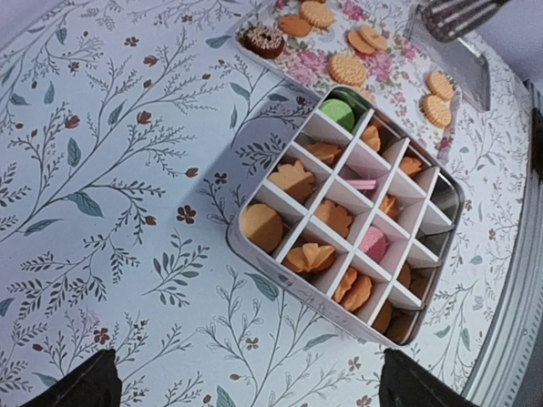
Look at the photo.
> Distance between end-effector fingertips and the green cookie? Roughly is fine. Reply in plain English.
Around 26 cm to the green cookie.
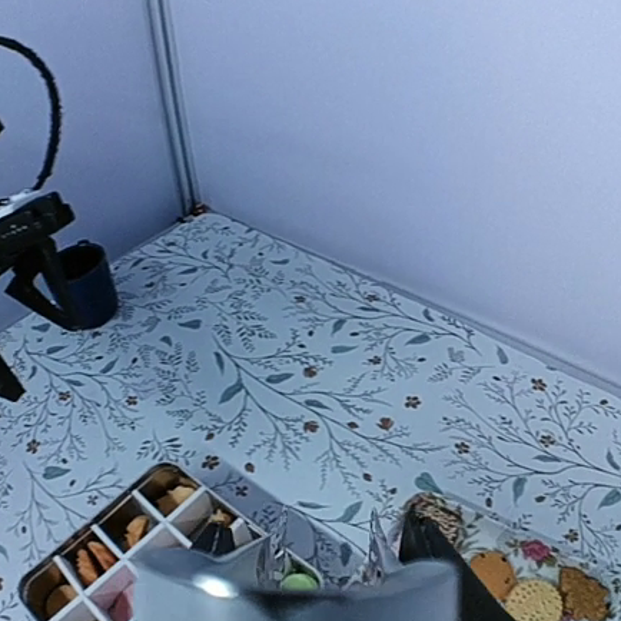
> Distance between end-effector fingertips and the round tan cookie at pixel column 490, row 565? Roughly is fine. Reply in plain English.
Around 33 cm to the round tan cookie at pixel column 490, row 565.
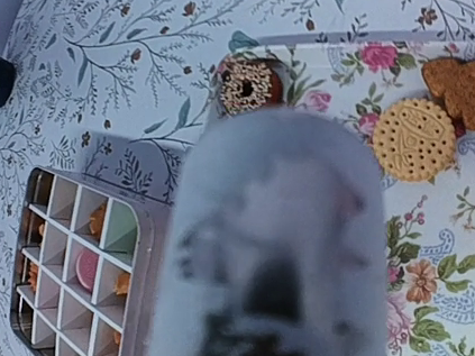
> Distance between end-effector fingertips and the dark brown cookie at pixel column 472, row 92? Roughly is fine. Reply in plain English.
Around 16 cm to the dark brown cookie at pixel column 472, row 92.
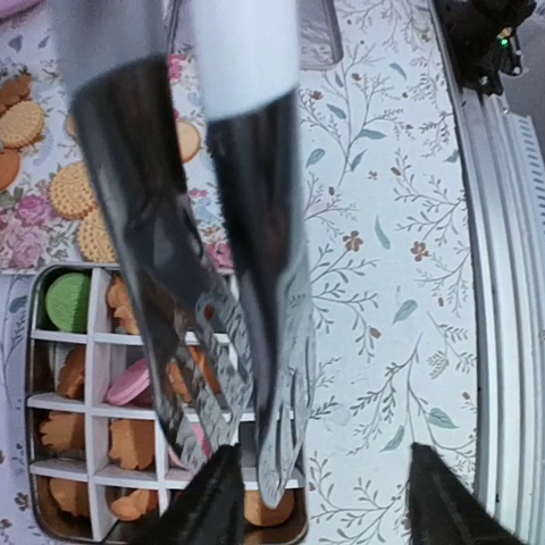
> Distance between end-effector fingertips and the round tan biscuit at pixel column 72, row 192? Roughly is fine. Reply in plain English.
Around 28 cm to the round tan biscuit at pixel column 72, row 192.
